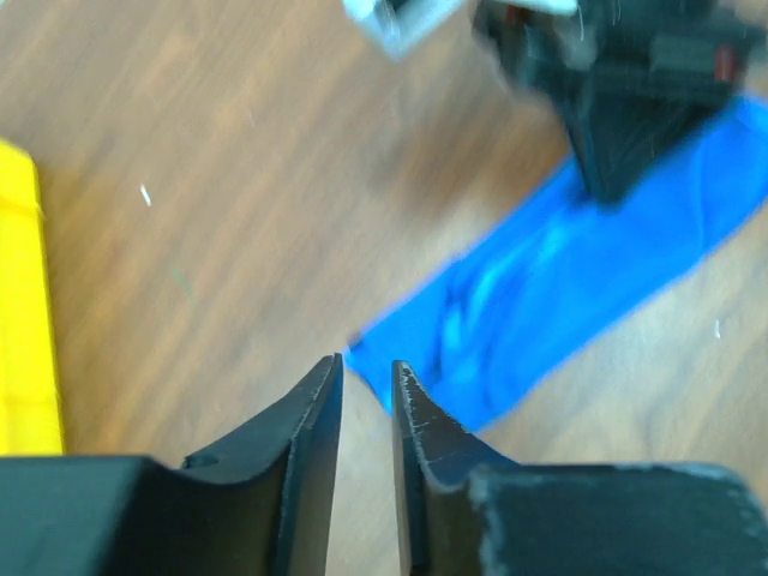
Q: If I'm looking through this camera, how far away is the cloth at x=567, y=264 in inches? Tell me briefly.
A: 10.0 inches from the camera.
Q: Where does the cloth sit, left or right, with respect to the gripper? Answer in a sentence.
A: That's right.
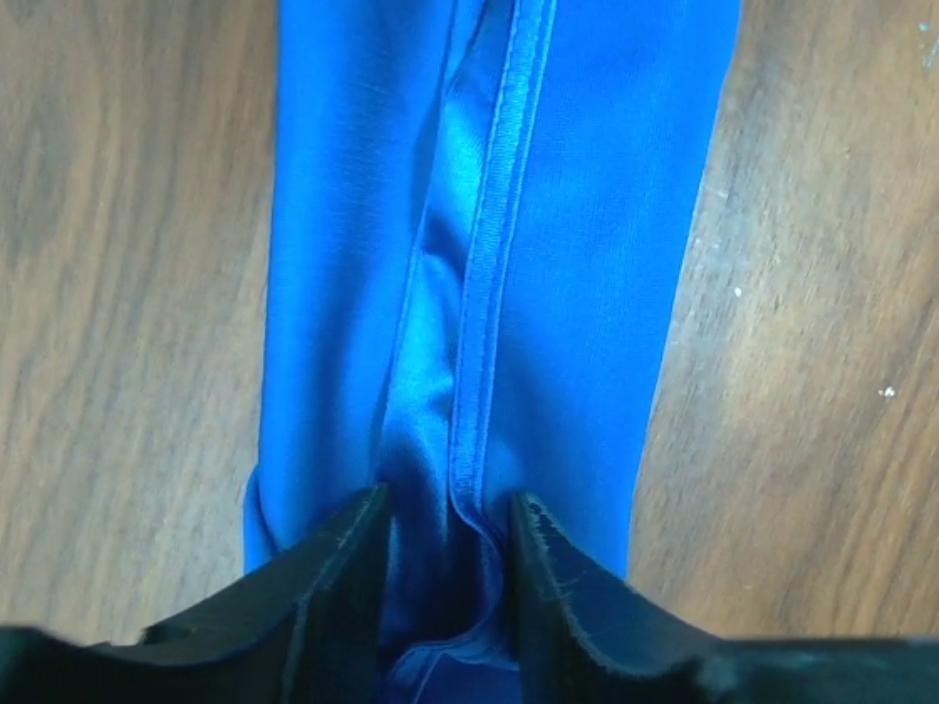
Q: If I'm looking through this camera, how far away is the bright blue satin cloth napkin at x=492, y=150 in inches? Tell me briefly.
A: 5.0 inches from the camera.
